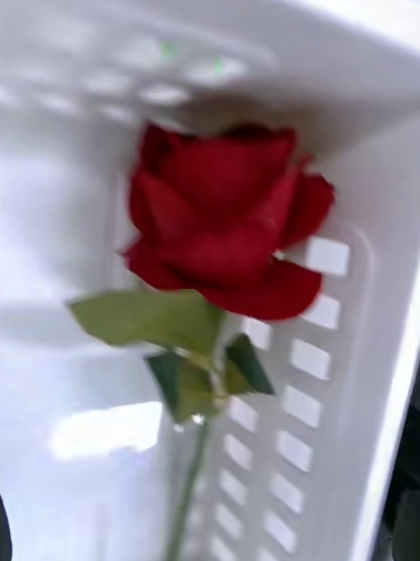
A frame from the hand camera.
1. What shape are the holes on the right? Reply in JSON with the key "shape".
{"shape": "rectangular"}
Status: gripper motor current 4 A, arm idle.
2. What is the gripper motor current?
The gripper motor current is 4 A.
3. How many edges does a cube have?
A cube has 12 edges.
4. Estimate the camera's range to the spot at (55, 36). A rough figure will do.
13 cm
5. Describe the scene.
A single red rose with a green stem and leaves lies in a white plastic basket. The basket has rows of holes along its side, and the image is a little blurry.
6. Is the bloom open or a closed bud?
The bloom is open, with its petals spread out.
